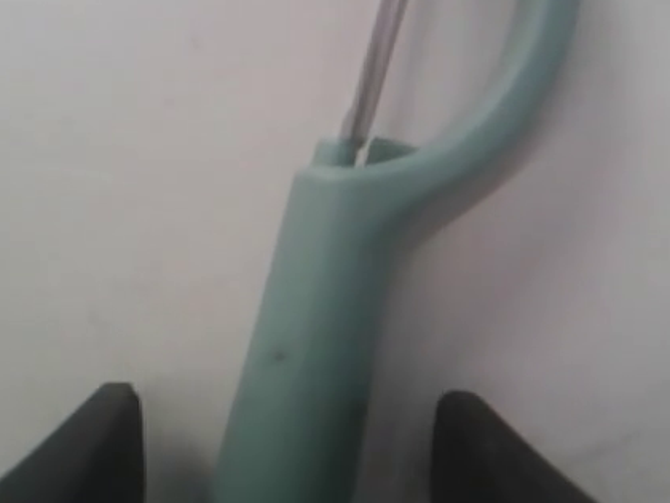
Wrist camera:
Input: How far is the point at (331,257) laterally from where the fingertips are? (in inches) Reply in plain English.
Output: Close to 0.2 in right.
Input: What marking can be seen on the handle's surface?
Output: There is a small dark spot on the otherwise plain, smooth handle.
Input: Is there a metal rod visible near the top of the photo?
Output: Yes, there is.
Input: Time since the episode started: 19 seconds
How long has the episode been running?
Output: 19 seconds
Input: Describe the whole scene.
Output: A blue-green handled tool lies on a plain, pale surface, with a thin metal rod and a curved arm extending from its handle. Two dark, blurry gripper fingers show at the bottom, one on either side of the handle.
